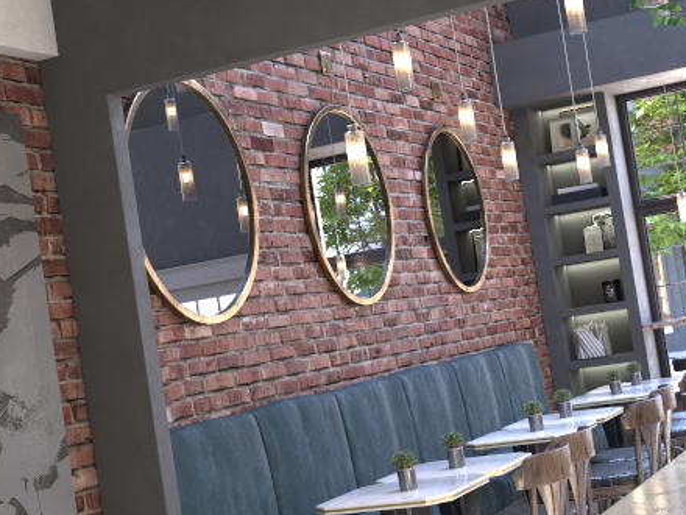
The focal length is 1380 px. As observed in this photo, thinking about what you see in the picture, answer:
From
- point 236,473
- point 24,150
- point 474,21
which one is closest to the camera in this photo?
point 24,150

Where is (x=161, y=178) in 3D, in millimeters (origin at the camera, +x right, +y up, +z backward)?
(-820, 356, -6273)

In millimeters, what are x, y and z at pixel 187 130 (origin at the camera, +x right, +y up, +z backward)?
(-732, 601, -6553)

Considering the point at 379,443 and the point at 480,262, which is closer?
the point at 379,443

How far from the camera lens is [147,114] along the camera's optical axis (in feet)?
20.5

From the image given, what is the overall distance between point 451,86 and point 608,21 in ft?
4.83

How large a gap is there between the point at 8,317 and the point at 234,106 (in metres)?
2.28

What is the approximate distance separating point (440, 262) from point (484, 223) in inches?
41.2

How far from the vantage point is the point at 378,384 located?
7.73 meters

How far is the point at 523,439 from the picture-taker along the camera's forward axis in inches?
278

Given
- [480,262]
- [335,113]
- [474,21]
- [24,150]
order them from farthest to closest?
[474,21]
[480,262]
[335,113]
[24,150]

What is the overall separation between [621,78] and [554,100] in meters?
0.69

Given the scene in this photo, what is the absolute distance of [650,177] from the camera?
11.3m

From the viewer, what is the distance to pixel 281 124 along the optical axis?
7.52 metres

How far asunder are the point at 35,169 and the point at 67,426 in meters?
1.02

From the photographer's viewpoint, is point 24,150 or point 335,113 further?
point 335,113

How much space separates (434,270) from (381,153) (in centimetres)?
97

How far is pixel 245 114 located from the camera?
282 inches

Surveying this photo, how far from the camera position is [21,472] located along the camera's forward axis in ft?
16.6

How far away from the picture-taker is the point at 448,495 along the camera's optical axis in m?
5.39

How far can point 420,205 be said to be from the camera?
362 inches

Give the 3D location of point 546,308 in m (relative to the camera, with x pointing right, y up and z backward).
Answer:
(1.66, -0.41, -11.25)

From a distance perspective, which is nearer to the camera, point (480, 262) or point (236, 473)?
point (236, 473)
